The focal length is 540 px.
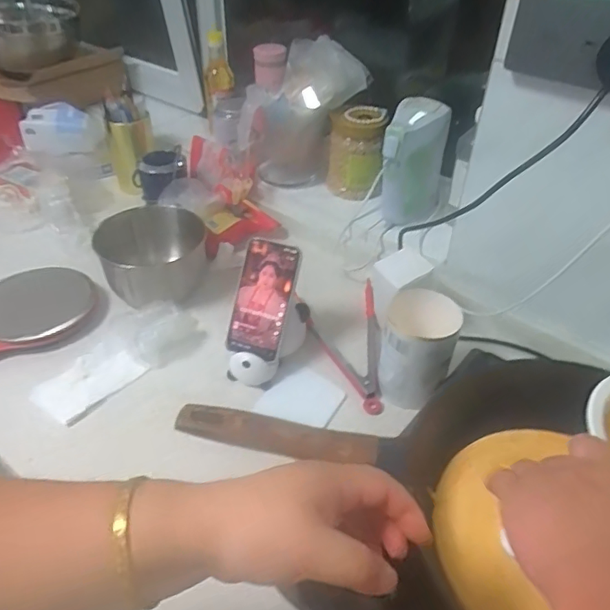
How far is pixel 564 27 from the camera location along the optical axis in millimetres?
581

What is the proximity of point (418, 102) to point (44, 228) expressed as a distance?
717 millimetres

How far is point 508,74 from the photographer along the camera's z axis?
0.639 m

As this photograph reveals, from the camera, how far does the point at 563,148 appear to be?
0.648 m

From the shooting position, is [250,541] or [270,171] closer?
[250,541]

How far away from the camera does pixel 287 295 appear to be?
2.341 ft

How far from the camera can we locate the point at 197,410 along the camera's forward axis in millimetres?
474

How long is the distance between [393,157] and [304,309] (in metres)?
0.277

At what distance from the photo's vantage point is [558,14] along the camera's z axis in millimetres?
577

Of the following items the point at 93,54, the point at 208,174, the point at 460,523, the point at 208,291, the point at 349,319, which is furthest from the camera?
the point at 93,54

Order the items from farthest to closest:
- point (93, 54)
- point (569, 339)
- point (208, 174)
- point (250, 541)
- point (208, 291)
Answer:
point (93, 54) → point (208, 174) → point (208, 291) → point (569, 339) → point (250, 541)

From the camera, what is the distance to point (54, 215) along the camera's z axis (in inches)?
39.45

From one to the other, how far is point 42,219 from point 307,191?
503 mm

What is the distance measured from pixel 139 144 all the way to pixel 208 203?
399 millimetres

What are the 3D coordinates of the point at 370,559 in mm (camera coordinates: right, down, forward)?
(33, 130, 275)

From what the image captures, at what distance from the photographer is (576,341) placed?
741mm

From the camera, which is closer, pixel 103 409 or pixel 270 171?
pixel 103 409

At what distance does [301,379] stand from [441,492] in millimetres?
261

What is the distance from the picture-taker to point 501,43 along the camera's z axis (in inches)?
24.71

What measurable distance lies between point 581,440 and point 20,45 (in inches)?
51.93

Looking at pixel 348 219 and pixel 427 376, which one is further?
pixel 348 219

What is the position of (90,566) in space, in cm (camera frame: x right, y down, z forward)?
(-11.4, 13.9, 28.6)

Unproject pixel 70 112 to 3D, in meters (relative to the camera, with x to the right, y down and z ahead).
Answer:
(-0.475, -0.390, 1.091)
